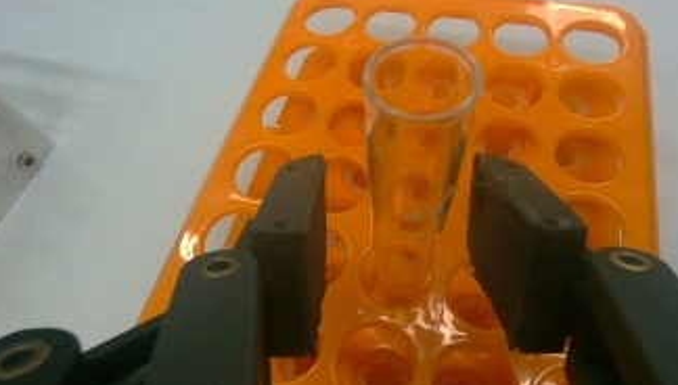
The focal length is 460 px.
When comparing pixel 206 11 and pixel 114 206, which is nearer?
pixel 114 206

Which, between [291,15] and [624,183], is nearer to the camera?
[624,183]

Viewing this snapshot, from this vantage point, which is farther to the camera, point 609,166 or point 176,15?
point 176,15

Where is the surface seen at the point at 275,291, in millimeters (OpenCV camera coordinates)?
(-11, 17, 77)

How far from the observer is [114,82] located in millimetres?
234

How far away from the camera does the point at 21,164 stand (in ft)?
0.67

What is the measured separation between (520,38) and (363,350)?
0.13m

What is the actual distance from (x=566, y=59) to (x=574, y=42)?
0.02m

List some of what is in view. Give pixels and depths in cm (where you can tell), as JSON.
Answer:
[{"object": "clear glass tube", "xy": [419, 155]}, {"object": "orange rack", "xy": [601, 103], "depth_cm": 13.0}]

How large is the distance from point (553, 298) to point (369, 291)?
4.7cm

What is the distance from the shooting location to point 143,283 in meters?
0.18

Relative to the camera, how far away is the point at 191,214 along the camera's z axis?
13.1cm

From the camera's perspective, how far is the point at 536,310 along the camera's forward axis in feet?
0.24

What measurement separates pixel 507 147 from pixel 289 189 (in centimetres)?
7.4

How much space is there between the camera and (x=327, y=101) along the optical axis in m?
0.14

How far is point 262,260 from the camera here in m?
0.08

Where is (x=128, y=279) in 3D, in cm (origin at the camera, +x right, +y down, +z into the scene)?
(-8.0, 3.3, 17.7)

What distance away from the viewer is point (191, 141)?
208 mm
